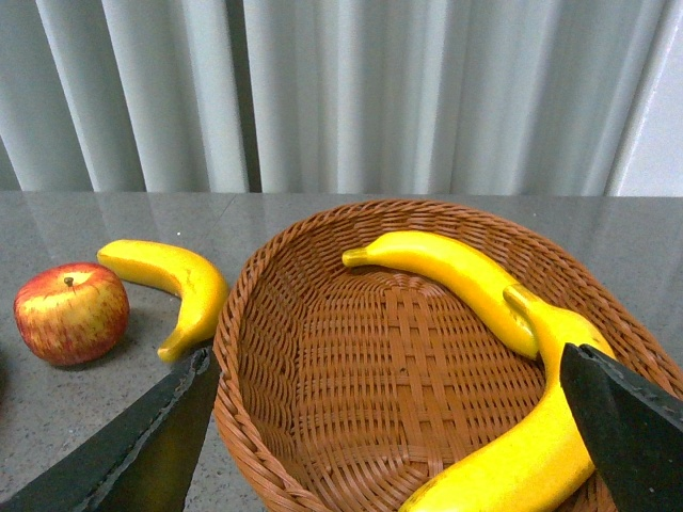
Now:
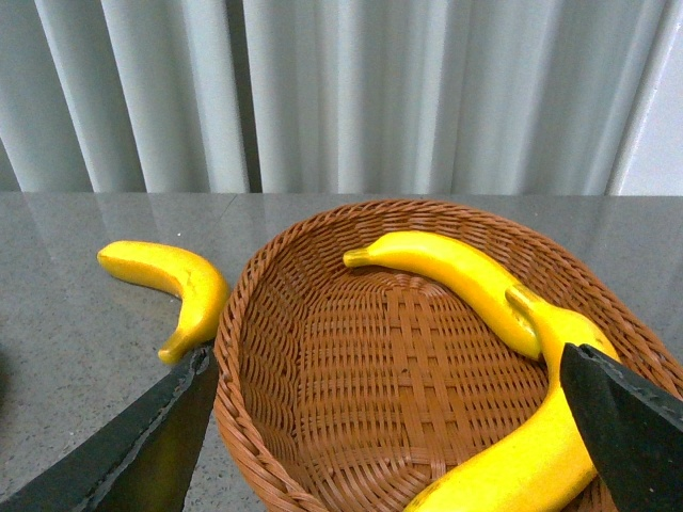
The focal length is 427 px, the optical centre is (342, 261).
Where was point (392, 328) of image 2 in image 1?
[390, 327]
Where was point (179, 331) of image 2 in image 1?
[179, 329]
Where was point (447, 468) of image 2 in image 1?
[444, 466]
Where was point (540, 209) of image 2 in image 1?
[539, 210]
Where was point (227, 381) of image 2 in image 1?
[226, 379]
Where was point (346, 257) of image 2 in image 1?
[345, 257]
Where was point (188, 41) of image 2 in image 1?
[188, 41]
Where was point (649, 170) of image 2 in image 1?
[647, 171]
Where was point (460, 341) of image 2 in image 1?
[458, 341]
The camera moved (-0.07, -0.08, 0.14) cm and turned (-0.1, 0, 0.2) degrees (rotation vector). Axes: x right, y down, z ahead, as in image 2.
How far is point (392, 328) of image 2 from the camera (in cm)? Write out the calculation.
In image 1: (390, 327)
Lens distortion: small
Without the rotation = (390, 327) rotated by (0.1, 0, -0.2) degrees = (390, 326)
Shift in x = 390 - 392 = -2 px, too small to triangulate
Estimated depth ~ 33.8 cm
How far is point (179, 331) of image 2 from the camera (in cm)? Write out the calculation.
In image 1: (179, 329)
Lens distortion: small
Without the rotation = (179, 329) rotated by (0.1, 0, -0.2) degrees = (179, 329)
Shift in y = 329 - 331 = -2 px, too small to triangulate
Estimated depth ~ 31.6 cm
